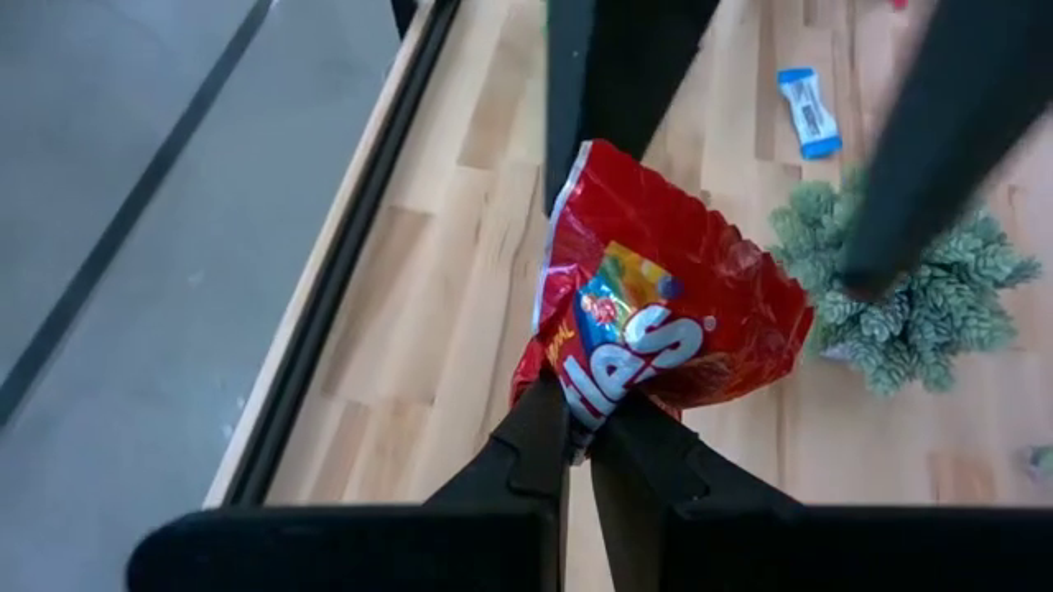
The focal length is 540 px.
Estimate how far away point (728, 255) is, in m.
0.09
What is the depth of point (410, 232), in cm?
45.6
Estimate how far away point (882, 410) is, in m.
0.39
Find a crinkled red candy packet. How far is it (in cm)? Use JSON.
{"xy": [675, 313], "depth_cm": 7.9}
